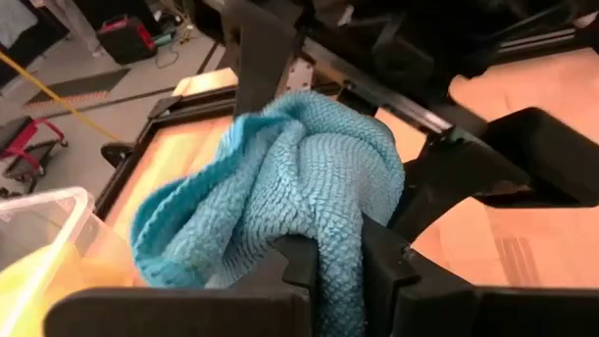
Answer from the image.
- Which sits closer to the camera, the point at (341,308) or the point at (261,11), in this frame?
A: the point at (261,11)
B: the point at (341,308)
- B
- how far away is the point at (188,88) from the camera in this shot
A: 71.0 centimeters
B: 50.3 centimeters
- A
- Along the viewing direction, how far away is the point at (466,72)?
A: 13.1 centimeters
B: 21.2 centimeters
C: 54.8 centimeters
D: 34.0 centimeters
- A
- Estimate the distance from the camera to the point at (383,8).
A: 8.3 centimeters
B: 5.4 centimeters
C: 19.5 centimeters
D: 12.7 centimeters
- D
- Order the point at (156,74) and the point at (67,150) by distance to the camera: which is closest?
A: the point at (67,150)
B: the point at (156,74)
- A
